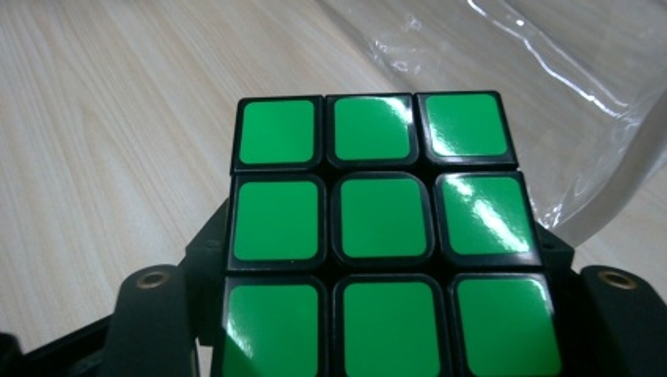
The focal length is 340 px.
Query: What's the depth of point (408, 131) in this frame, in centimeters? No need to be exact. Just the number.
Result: 6
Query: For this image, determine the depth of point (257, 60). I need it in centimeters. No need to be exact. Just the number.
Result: 20
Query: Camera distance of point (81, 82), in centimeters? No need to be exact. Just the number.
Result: 20
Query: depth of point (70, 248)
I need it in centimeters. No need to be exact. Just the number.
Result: 16
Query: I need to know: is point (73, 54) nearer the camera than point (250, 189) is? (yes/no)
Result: no
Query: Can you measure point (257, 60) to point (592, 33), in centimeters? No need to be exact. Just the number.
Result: 21
